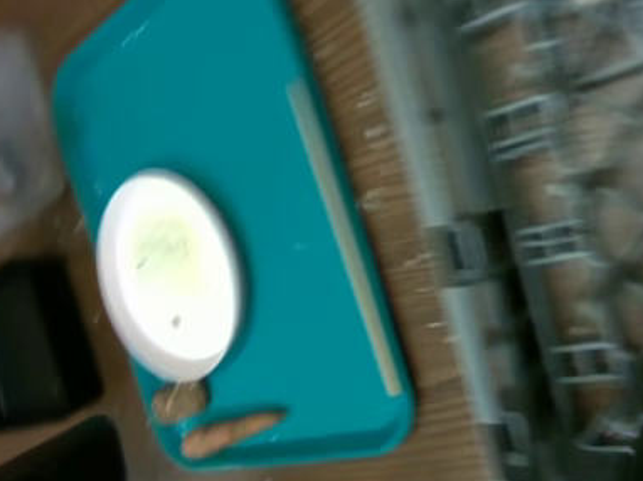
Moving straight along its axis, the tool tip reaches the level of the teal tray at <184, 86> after 406 millimetres.
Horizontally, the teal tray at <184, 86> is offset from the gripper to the left.
